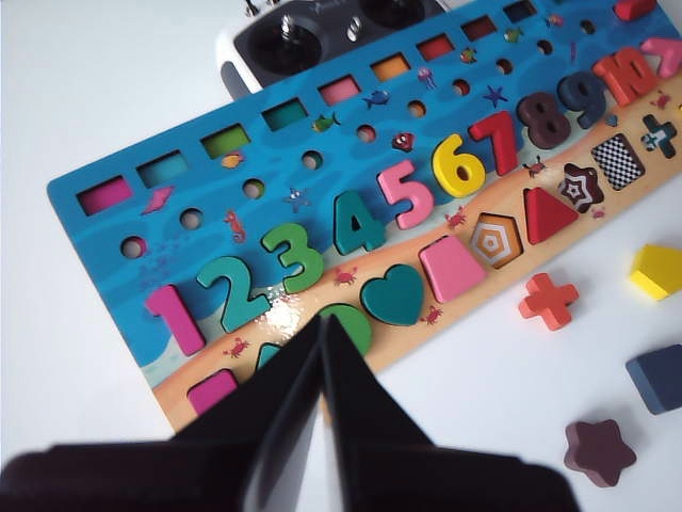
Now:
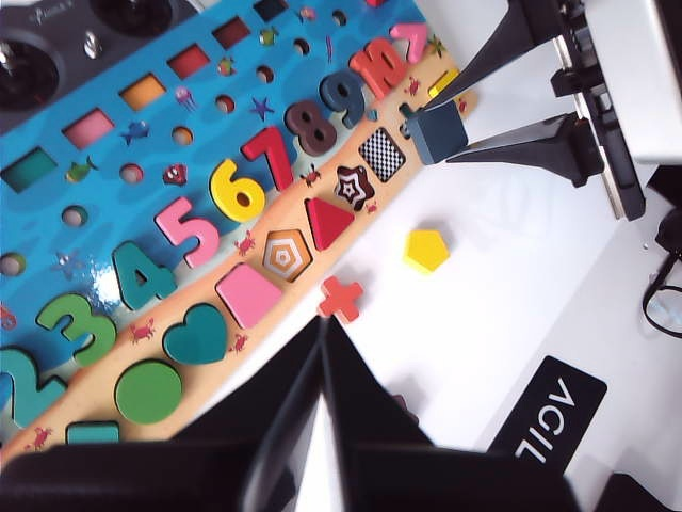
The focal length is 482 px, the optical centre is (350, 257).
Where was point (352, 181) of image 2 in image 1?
[578, 183]
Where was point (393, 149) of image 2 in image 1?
[631, 160]
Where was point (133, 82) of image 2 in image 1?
[384, 58]
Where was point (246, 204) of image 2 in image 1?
[465, 178]
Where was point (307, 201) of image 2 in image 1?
[527, 190]
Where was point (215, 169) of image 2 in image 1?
[441, 141]
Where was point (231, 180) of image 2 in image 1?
[455, 153]
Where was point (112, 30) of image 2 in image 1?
[372, 22]
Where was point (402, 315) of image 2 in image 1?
[624, 338]
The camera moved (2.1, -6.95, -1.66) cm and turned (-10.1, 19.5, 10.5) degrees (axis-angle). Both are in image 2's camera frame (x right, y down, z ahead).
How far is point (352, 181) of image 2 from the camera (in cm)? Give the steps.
Same point in image 1: (578, 183)
Lens distortion: small
Without the rotation = (578, 183) rotated by (10.1, -19.5, -10.5) degrees = (382, 79)
Shift in y = 79 - 181 = -102 px
Pixels from centre = 79 - 257 = -178 px
Depth = (focal length * move down - pixels from centre * move ahead) / shift = (482 * (-6.95) - (-178) * (-1.66)) / (-102) = (-3349.9 - 295.48) / (-102) = -3645.38 / (-102) = 35.7 cm
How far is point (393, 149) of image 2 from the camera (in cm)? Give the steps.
Same point in image 1: (631, 160)
Lens distortion: small
Without the rotation = (631, 160) rotated by (10.1, -19.5, -10.5) degrees = (424, 52)
Shift in y = 52 - 149 = -97 px
Pixels from centre = 52 - 257 = -205 px
Depth = (focal length * move down - pixels from centre * move ahead) / shift = (482 * (-6.95) - (-205) * (-1.66)) / (-97) = (-3349.9 - 340.3) / (-97) = -3690.2 / (-97) = 38.0 cm
